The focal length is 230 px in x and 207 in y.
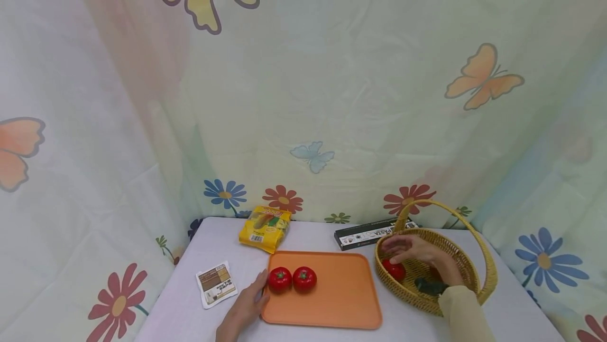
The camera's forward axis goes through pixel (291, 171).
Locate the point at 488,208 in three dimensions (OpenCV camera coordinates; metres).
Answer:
(0.639, 0.133, 0.730)

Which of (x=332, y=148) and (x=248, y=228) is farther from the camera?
(x=248, y=228)

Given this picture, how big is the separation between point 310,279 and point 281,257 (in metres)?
0.139

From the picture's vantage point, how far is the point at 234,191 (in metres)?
0.785

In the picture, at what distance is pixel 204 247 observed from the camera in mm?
748

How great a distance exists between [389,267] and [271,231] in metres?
0.363

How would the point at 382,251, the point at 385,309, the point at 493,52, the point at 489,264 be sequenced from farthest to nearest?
the point at 382,251 → the point at 385,309 → the point at 493,52 → the point at 489,264

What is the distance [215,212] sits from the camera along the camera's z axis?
884 millimetres

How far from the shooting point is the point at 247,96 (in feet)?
1.761

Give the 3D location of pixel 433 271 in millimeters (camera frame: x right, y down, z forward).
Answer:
(401, 312, 635)

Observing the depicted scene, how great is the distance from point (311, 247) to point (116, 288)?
523 millimetres

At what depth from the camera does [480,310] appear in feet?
1.395

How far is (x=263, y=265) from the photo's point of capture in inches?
27.24

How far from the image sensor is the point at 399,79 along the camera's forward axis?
0.498 meters

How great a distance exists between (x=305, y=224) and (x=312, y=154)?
0.338 metres

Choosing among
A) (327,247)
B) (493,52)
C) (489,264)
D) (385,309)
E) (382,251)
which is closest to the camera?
(489,264)

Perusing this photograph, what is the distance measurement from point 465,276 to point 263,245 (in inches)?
22.57

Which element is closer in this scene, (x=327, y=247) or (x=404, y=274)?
(x=404, y=274)

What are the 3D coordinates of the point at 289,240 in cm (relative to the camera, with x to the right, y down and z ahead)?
(-0.7, 26.3, 78.6)

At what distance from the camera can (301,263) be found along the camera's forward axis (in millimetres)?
698

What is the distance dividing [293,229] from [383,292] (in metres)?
0.347

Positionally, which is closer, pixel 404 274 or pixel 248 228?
pixel 404 274

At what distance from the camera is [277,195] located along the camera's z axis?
2.644 feet
